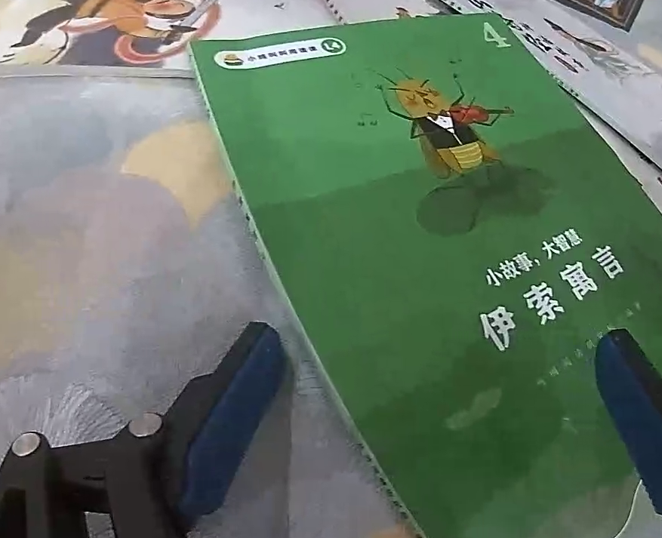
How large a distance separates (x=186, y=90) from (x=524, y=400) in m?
0.157

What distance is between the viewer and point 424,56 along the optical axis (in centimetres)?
18.2

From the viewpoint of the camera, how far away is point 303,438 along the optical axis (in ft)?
0.354

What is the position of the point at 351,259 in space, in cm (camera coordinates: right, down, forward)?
(0.6, -0.3, 13.2)

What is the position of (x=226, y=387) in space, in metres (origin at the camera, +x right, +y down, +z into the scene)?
(-0.022, 0.024, 0.092)

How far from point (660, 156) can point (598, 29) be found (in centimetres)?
21.3

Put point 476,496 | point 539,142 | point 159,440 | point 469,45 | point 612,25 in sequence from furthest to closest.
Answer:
point 612,25 > point 469,45 > point 539,142 > point 476,496 > point 159,440

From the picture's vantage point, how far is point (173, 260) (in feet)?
0.416

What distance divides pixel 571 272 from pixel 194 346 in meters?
0.119

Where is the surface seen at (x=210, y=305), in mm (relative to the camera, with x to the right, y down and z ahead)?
(-33, 10, 122)

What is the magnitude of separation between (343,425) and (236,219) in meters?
0.067

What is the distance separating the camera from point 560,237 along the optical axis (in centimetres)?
14.8

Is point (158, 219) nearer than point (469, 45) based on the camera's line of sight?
Yes

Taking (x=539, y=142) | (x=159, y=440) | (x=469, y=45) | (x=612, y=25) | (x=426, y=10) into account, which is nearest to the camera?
(x=159, y=440)

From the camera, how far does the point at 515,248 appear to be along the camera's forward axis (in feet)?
0.468

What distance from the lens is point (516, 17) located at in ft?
0.876

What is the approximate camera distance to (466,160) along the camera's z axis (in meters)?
0.157

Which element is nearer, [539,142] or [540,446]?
[540,446]

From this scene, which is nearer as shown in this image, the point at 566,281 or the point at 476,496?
the point at 476,496

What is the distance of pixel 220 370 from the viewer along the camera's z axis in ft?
0.318

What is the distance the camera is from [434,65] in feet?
0.595
